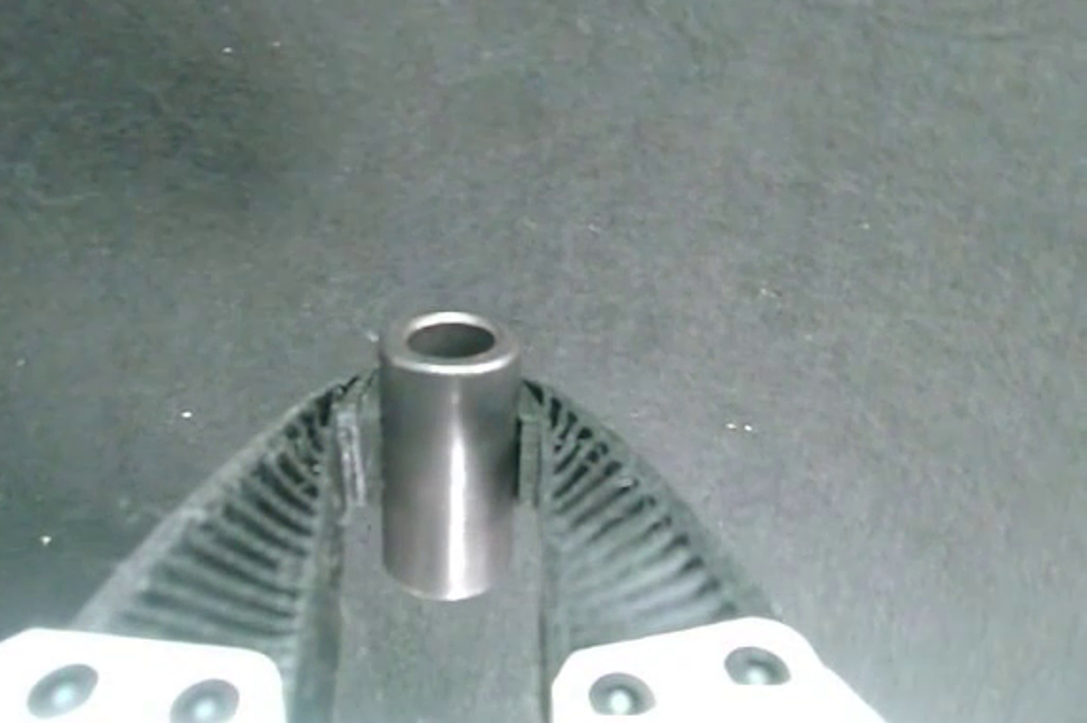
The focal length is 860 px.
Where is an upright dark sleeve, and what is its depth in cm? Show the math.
Pixel: (446, 446)
Edge pixels: (448, 310), (455, 599)
Size in the image = sqrt((455 - 448)^2 + (599 - 310)^2) = 289 px
Real size: about 4.3 cm
Distance = focal length * real size / size in the image = 860 * 4.3 / 289 = 12.8 cm
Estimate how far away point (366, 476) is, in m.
0.122
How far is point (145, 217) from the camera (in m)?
0.191
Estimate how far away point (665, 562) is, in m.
0.093
